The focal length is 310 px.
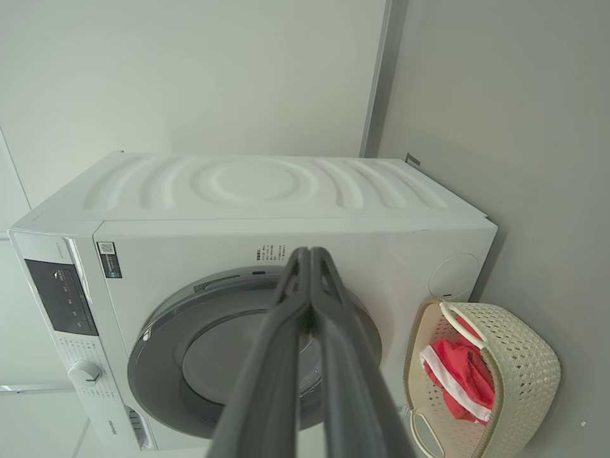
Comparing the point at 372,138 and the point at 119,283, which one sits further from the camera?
the point at 372,138

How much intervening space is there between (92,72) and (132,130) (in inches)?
6.39

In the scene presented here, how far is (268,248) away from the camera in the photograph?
18.86 inches

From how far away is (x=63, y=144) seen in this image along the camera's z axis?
82.5 cm

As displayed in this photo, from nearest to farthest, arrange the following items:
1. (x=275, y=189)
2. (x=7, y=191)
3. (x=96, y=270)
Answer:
(x=96, y=270)
(x=275, y=189)
(x=7, y=191)

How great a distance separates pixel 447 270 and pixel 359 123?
1.927ft

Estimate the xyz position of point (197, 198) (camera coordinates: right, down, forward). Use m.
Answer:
(-0.187, -0.053, 0.534)

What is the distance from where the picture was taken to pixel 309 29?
82.5 cm

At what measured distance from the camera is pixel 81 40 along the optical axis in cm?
72.6

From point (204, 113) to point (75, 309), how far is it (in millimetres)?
610

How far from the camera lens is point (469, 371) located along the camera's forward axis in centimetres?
48.2

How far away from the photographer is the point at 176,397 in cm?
55.5

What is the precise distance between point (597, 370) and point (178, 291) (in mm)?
598

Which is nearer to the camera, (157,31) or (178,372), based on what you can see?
(178,372)

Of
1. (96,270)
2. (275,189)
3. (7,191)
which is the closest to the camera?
(96,270)

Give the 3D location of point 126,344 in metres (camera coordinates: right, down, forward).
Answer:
(-0.296, 0.191, 0.506)

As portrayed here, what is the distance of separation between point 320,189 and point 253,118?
1.366 ft

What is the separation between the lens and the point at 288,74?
2.852 ft

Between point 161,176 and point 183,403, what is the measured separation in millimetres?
430

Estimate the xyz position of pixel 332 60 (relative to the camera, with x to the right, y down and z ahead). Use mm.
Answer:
(74, -472, 872)

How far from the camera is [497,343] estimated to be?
0.446m

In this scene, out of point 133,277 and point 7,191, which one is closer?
point 133,277

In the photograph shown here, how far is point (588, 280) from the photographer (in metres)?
0.416
